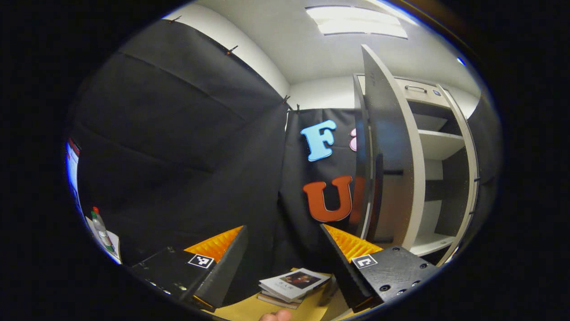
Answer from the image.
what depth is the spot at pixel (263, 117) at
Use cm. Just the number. 84.0
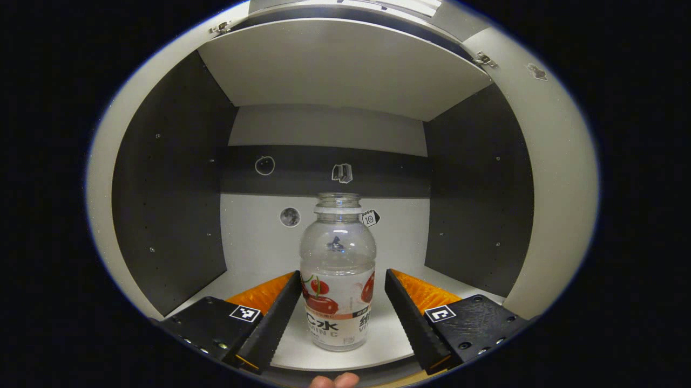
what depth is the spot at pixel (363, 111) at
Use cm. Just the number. 36.1
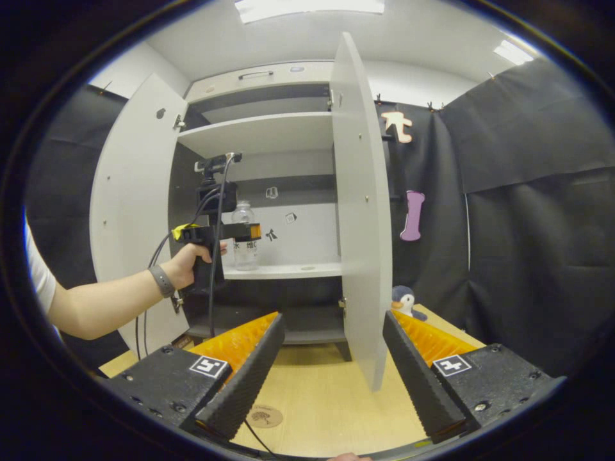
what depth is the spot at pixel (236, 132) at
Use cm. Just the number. 41.1
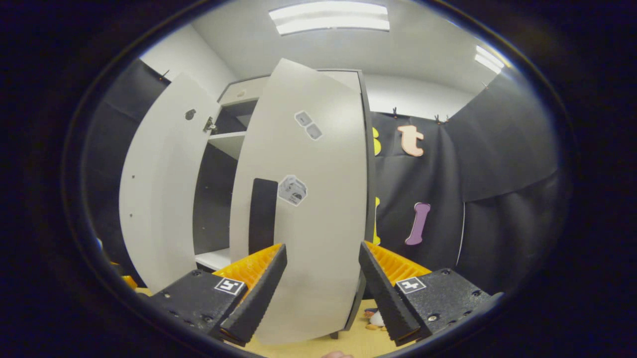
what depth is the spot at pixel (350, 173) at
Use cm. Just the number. 27.9
